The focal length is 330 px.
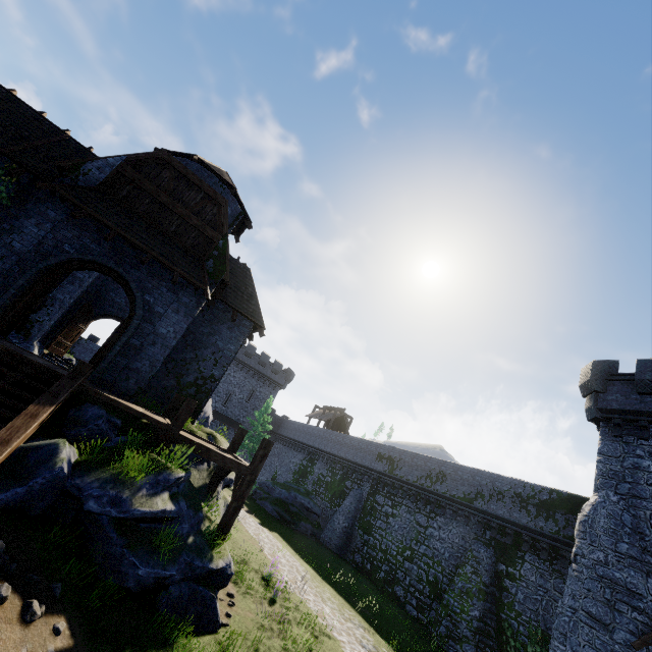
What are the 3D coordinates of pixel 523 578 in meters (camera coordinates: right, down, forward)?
(11.23, 14.37, 18.58)

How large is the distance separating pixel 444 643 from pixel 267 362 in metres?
38.0

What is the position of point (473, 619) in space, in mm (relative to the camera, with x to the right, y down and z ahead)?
(8234, 16439, 18234)

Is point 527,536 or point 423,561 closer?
point 527,536

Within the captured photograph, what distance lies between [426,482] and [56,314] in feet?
90.6

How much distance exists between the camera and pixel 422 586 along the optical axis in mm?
22531

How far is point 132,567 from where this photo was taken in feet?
23.2

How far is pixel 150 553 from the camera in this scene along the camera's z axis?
754 cm

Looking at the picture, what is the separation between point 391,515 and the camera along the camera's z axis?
90.7 feet

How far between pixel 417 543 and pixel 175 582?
22030 mm

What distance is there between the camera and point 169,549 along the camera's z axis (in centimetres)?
792

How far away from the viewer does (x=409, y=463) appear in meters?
28.8

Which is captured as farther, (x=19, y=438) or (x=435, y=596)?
(x=435, y=596)

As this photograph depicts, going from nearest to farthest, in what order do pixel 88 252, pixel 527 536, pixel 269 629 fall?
1. pixel 269 629
2. pixel 88 252
3. pixel 527 536

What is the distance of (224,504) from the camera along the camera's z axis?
52.7 ft

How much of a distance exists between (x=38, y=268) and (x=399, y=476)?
1120 inches

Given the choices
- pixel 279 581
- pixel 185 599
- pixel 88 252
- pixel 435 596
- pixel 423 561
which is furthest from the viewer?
pixel 423 561

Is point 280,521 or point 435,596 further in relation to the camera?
point 280,521

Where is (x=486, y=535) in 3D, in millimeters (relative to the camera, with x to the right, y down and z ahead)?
(10467, 13657, 21266)

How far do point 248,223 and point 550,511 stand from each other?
24743 millimetres

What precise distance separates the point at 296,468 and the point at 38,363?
39064 mm

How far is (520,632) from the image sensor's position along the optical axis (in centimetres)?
1727

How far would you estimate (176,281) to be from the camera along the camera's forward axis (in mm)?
12039
